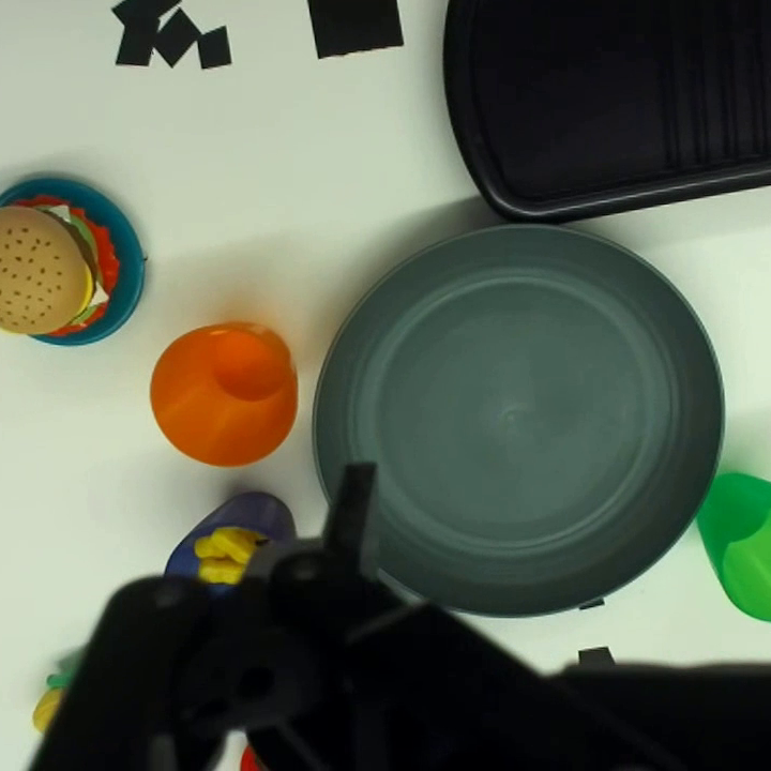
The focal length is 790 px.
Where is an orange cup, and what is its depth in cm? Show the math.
Position in the image: (223, 383)
Endpoints: (151, 394), (297, 394)
Span in the image = 297 - 151 = 146 px
Physical span ≈ 8.4 cm
Distance from the camera = focal length × physical span / span in the image = 790 × 8.4 / 146 = 45.5 cm
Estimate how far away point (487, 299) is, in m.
0.479
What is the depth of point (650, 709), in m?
0.089
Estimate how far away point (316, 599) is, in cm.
10.7
